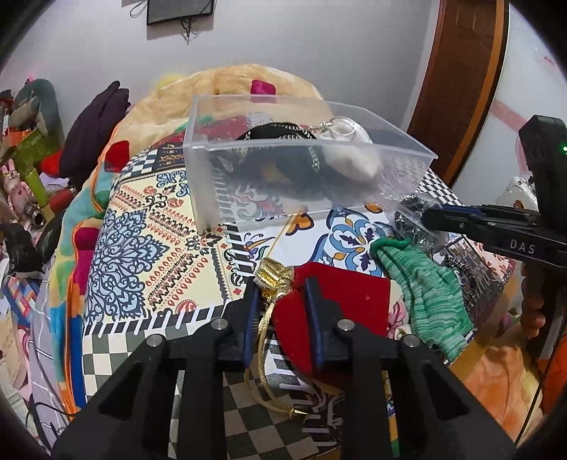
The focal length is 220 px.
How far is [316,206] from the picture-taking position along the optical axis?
201 mm

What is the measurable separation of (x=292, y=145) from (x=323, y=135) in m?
0.128

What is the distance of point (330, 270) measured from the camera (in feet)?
0.445

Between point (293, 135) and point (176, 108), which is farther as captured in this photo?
point (176, 108)

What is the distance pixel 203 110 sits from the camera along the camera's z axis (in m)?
0.229

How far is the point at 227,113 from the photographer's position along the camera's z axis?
0.244 m

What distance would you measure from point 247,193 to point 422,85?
92.59 inches

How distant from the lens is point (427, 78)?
137.6cm

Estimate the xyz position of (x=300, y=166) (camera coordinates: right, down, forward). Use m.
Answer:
(0.012, -0.046, 0.155)

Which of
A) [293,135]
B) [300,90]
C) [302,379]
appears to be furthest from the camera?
[300,90]

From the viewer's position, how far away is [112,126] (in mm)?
467

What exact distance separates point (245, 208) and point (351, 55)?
1778 millimetres

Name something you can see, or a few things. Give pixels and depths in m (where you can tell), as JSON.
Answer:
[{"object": "wooden door", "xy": [461, 81]}, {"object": "clear plastic bin", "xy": [198, 166]}, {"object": "red velvet pouch", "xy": [347, 293], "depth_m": 0.123}, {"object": "gold cord", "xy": [273, 276]}, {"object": "white pouch", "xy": [351, 159], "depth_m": 0.165}, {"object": "black pouch", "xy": [280, 131], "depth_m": 0.201}]

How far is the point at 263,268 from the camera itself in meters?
0.120

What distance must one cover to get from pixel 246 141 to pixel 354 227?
0.128 metres

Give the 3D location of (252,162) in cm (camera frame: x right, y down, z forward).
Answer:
(-2.1, -4.4, 13.9)

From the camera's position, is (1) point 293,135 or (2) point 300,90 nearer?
(1) point 293,135

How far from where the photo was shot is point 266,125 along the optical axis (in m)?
0.205
